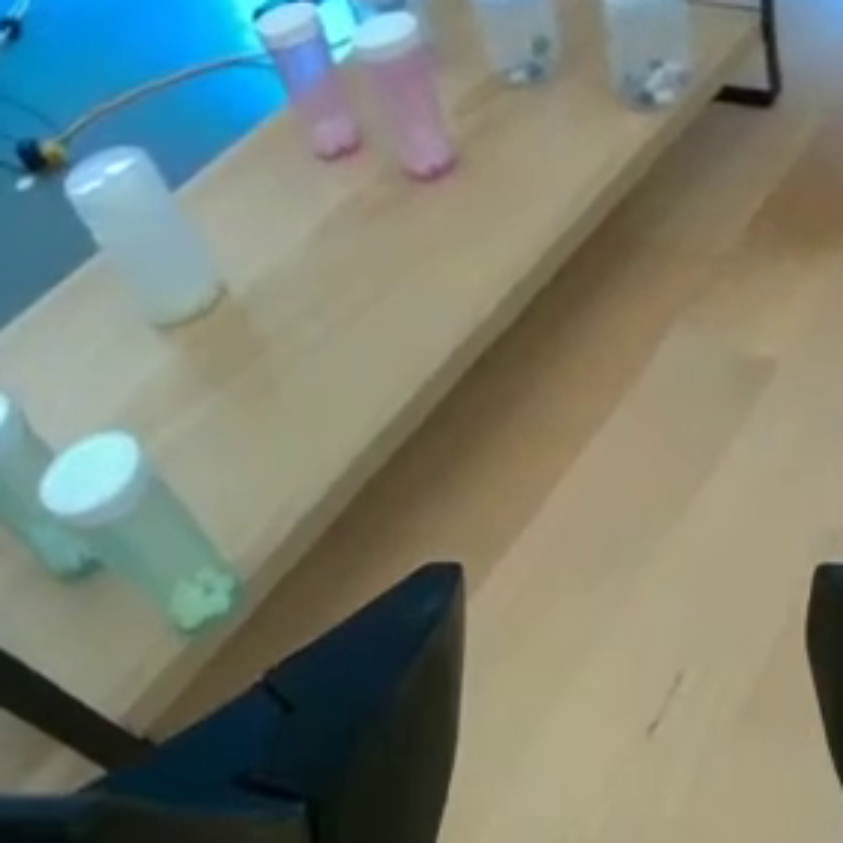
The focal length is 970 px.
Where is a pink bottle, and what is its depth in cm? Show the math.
Location: (390, 40)
Opposite edges: (377, 15), (441, 173)
Size in the image = √((441 − 377)² + (173 − 15)²) = 170 px
Real size ≈ 6.6 cm
Distance from the camera = focal length × real size / size in the image = 970 × 6.6 / 170 = 37.7 cm
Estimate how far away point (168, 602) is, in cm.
27.7
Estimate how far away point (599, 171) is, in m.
0.387
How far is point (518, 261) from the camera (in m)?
0.360
